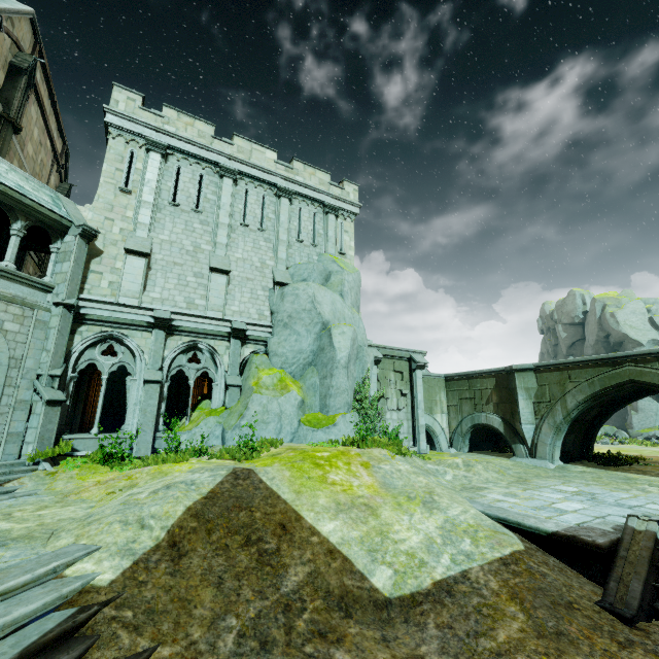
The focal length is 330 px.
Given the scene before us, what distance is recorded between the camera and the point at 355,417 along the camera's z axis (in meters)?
14.8

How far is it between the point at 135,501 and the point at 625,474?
18019 mm

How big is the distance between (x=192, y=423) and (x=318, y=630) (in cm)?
1072

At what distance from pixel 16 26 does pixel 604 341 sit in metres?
58.4

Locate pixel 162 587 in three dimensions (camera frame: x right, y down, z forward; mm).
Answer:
(-2539, 3914, 5000)

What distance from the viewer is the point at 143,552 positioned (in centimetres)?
557

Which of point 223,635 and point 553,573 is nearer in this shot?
point 223,635

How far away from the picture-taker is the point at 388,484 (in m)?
9.48

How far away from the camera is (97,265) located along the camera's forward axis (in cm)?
1348

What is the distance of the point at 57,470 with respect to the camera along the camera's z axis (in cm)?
1053

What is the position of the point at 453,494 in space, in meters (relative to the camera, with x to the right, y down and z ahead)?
(3.46, 4.61, 9.19)

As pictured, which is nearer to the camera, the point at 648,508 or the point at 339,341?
the point at 648,508

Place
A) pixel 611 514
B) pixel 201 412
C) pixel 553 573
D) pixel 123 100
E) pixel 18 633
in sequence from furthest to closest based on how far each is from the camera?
pixel 123 100 → pixel 201 412 → pixel 611 514 → pixel 553 573 → pixel 18 633

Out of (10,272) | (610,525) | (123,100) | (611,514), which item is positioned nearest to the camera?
(610,525)

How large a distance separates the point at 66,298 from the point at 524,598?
1558 centimetres

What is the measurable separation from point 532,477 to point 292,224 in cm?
1673

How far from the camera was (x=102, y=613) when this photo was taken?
170 inches

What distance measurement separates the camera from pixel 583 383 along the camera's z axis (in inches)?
594

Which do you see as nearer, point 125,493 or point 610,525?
point 610,525

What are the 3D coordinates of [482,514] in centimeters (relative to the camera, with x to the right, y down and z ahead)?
(377, 456, 812)

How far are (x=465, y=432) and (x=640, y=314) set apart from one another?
36313 mm

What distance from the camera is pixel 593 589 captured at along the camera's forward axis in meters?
5.95

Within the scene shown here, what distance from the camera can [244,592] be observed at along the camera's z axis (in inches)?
206
